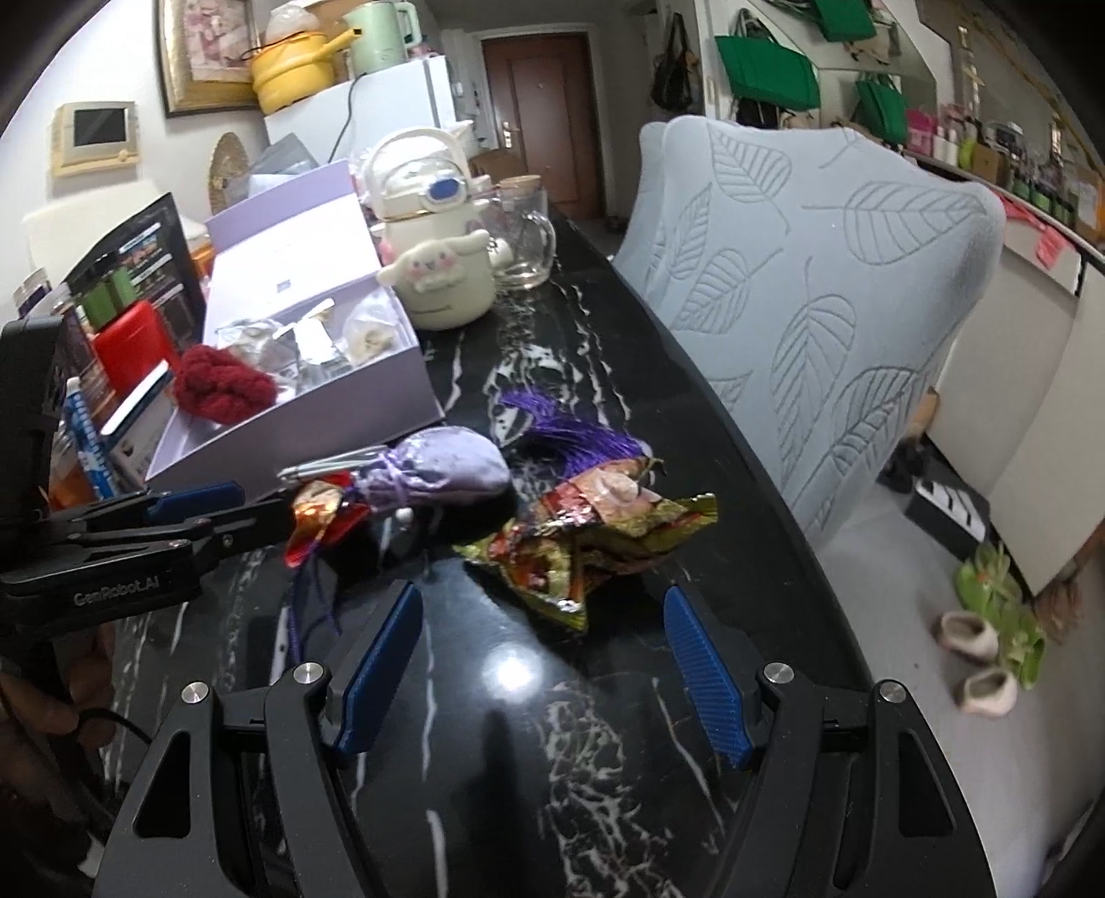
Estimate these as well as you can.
If you stood in front of the camera, facing it, which way, left or right, would you turn your head to look straight at the grey leaf-patterned cushion @ (815, 272)?
Left
Which side of the grey leaf-patterned cushion @ (815, 272) would you tap to send it away from the middle of the picture, right or left?
Left
